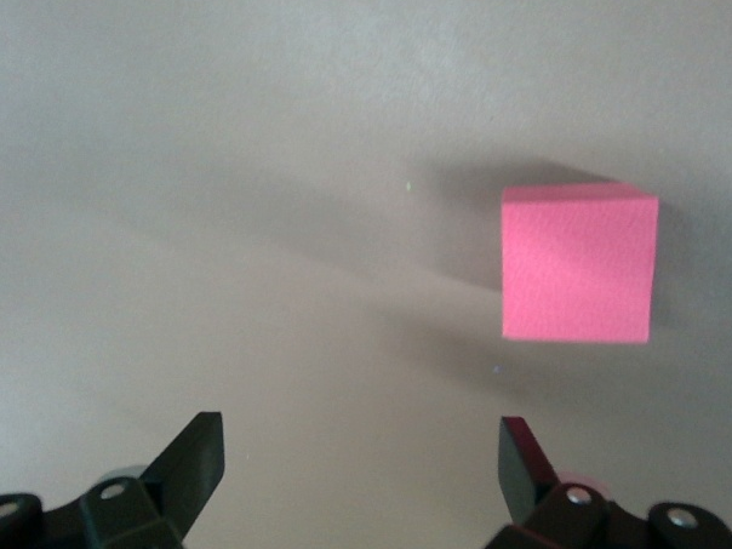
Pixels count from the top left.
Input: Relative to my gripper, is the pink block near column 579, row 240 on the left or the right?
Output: Right, no doubt.
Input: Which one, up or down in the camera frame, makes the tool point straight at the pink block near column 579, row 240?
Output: Up.
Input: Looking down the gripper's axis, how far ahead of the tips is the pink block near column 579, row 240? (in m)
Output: Roughly 0.033 m.
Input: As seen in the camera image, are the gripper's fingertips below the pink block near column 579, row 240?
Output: Yes.
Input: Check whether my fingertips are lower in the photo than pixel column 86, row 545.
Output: No.
